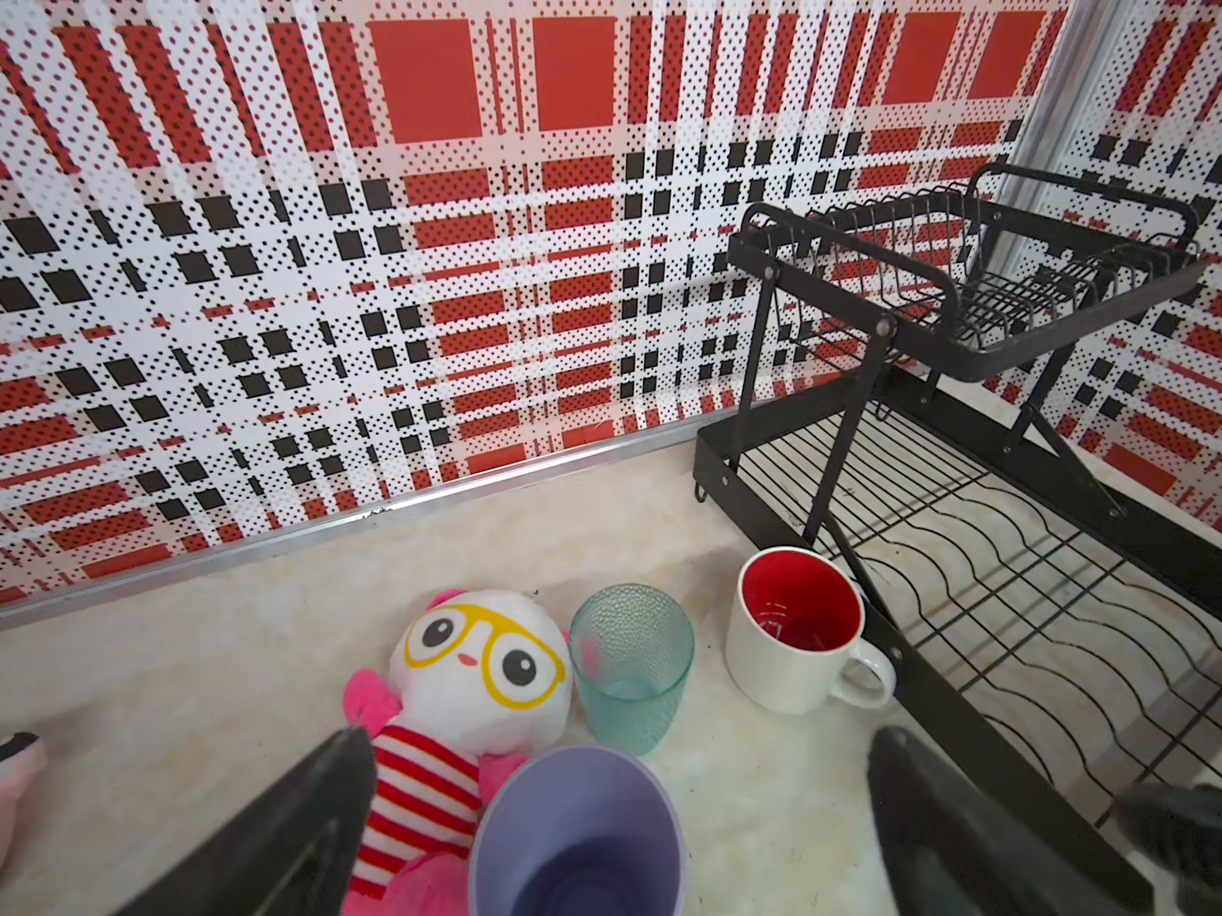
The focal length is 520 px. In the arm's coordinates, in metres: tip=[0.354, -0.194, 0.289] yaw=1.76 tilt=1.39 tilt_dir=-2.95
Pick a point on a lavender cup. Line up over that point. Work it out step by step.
Lavender cup: pixel (579, 838)
Where the gripper would land: below the image
Gap right in the image ≈ -0.023 m
Gap up in the image ≈ 0.065 m
Image right, in the arm's axes = (cos(yaw), sin(yaw)) = (cos(1.76), sin(1.76)) = (-0.188, 0.982)
Image up, in the arm's axes = (-sin(yaw), cos(yaw)) = (-0.982, -0.188)
Move = gap right × image right + gap up × image up = -0.023 × (-0.188, 0.982) + 0.065 × (-0.982, -0.188) = (-0.060, -0.035) m
New position = tip + move = (0.354, -0.194) + (-0.060, -0.035) = (0.294, -0.229) m
Distance to move = √((-0.060)² + (-0.035)²) = 0.069 m
Lined up already (within 0.02 m)? 0.069 ≥ 0.02, so no
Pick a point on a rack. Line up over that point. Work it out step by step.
Rack: pixel (853, 313)
Where the gripper would land: below the image
Gap right in the image ≈ 0.146 m
Gap up in the image ≈ 0.264 m
Image right, in the arm's axes = (cos(yaw), sin(yaw)) = (cos(1.76), sin(1.76)) = (-0.188, 0.982)
Image up, in the arm's axes = (-sin(yaw), cos(yaw)) = (-0.982, -0.188)
Move = gap right × image right + gap up × image up = 0.146 × (-0.188, 0.982) + 0.264 × (-0.982, -0.188) = (-0.287, 0.094) m
New position = tip + move = (0.354, -0.194) + (-0.287, 0.094) = (0.067, -0.100) m
Distance to move = √((-0.287)² + 0.094²) = 0.302 m
Lined up already (within 0.02 m)? 0.302 ≥ 0.02, so no
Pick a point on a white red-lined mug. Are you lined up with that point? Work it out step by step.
White red-lined mug: pixel (797, 628)
Where the gripper would land: below the image
Gap right in the image ≈ 0.140 m
Gap up in the image ≈ 0.209 m
Image right, in the arm's axes = (cos(yaw), sin(yaw)) = (cos(1.76), sin(1.76)) = (-0.188, 0.982)
Image up, in the arm's axes = (-sin(yaw), cos(yaw)) = (-0.982, -0.188)
Move = gap right × image right + gap up × image up = 0.140 × (-0.188, 0.982) + 0.209 × (-0.982, -0.188) = (-0.232, 0.098) m
New position = tip + move = (0.354, -0.194) + (-0.232, 0.098) = (0.122, -0.096) m
Distance to move = √((-0.232)² + 0.098²) = 0.252 m
Lined up (within 0.02 m)? 0.252 ≥ 0.02, so no
